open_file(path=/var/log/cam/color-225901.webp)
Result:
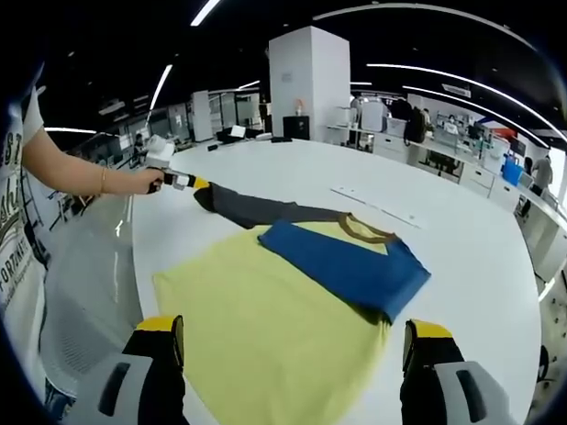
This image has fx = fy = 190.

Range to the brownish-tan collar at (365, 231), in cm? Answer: 38.7
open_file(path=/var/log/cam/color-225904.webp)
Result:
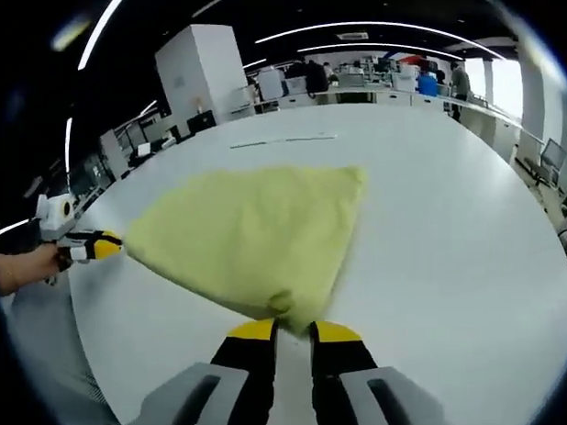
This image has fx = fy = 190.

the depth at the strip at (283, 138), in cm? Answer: 45.9
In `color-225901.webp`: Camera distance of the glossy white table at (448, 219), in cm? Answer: 40.7
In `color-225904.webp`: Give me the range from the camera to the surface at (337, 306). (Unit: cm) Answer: 12.1
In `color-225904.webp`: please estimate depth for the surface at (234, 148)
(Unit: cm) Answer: 51.1
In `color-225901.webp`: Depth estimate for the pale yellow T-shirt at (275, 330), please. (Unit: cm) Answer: 22.2
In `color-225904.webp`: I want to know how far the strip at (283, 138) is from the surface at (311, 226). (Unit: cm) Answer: 34.3
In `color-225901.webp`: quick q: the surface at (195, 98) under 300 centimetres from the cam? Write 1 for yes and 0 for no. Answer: 0
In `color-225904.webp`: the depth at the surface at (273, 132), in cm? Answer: 53.7
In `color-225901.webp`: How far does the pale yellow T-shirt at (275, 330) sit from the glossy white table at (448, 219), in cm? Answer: 53.9
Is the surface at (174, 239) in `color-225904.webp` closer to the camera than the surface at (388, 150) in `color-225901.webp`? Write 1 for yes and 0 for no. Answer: 1
